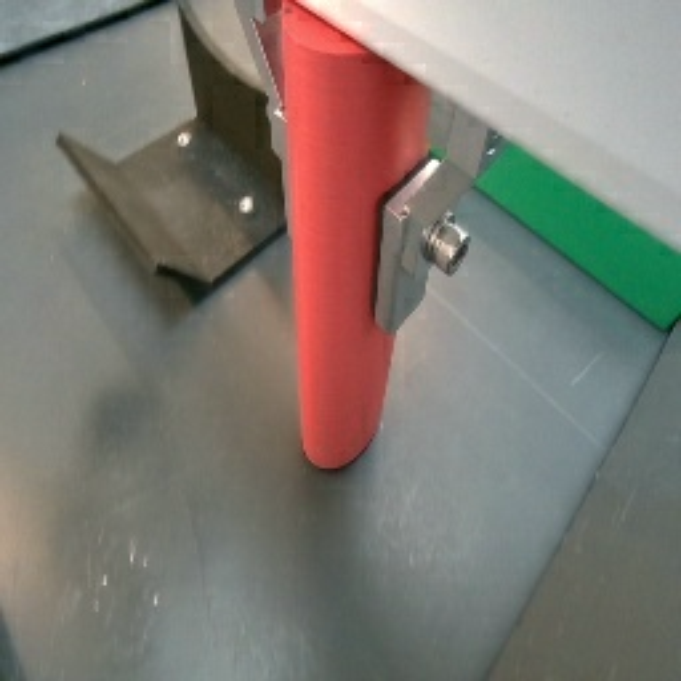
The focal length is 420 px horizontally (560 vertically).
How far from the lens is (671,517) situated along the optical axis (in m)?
0.165

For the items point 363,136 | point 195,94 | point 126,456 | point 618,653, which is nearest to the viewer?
point 363,136

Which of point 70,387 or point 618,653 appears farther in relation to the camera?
point 70,387

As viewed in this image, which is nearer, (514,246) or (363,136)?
(363,136)

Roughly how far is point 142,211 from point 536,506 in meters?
0.257

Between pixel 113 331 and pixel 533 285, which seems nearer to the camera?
pixel 113 331

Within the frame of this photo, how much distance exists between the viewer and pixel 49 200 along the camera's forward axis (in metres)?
0.288

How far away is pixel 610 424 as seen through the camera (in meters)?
0.223

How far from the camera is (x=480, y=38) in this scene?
7.0 centimetres

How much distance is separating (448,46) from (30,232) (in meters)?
0.299

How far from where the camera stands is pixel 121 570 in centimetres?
18.2

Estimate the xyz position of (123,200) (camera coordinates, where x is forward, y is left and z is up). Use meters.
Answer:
(0.251, 0.127, 0.064)

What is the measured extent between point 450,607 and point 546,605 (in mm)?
38

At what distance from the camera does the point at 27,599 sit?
176 millimetres

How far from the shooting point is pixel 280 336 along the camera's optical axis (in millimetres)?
243

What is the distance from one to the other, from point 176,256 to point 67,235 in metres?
0.092

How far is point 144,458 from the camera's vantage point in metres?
0.206

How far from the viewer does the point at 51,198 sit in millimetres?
290

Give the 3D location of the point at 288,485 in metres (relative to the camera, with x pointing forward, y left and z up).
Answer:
(0.202, 0.022, -0.053)

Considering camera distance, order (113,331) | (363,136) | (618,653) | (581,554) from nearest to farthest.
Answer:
1. (363,136)
2. (618,653)
3. (581,554)
4. (113,331)

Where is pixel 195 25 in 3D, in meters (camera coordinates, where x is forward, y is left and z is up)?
(0.278, 0.093, 0.160)

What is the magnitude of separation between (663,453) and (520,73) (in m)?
0.185

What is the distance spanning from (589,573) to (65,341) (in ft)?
0.905
